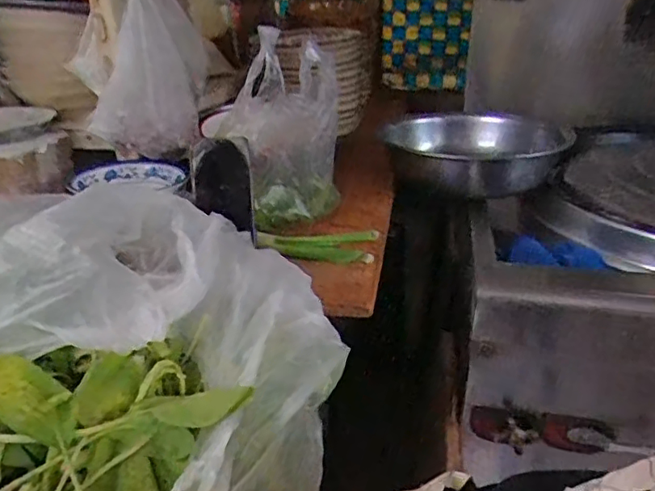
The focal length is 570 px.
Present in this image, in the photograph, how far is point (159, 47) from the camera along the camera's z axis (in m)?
0.764

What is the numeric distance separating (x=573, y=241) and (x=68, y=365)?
0.788m

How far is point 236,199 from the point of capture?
2.425 ft

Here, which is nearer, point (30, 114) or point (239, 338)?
point (239, 338)

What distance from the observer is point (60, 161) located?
2.610 ft

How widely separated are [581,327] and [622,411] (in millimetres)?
155

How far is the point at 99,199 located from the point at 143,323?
0.144m

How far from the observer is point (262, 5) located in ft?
5.222

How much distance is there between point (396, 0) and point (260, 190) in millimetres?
1109

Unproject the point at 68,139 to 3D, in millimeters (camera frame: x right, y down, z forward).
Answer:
(-369, -151, 811)

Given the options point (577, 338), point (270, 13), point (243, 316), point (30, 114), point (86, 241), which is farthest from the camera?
point (270, 13)

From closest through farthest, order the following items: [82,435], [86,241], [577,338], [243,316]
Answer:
1. [82,435]
2. [86,241]
3. [243,316]
4. [577,338]

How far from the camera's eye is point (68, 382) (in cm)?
46.7

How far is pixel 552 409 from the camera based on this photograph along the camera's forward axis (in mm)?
811

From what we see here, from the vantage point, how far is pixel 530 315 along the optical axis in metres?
0.742

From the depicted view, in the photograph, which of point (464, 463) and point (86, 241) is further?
point (464, 463)

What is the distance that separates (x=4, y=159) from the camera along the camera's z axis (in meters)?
0.697

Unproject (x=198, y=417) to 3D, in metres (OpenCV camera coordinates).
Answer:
(-0.091, 0.121, 0.401)

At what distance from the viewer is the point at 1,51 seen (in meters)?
0.809

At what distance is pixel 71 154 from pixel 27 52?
0.485 feet

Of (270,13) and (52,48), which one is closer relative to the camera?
(52,48)

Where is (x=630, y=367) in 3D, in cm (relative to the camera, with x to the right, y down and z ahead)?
(40.3, 16.3, 75.9)

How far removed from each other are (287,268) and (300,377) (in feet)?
0.531
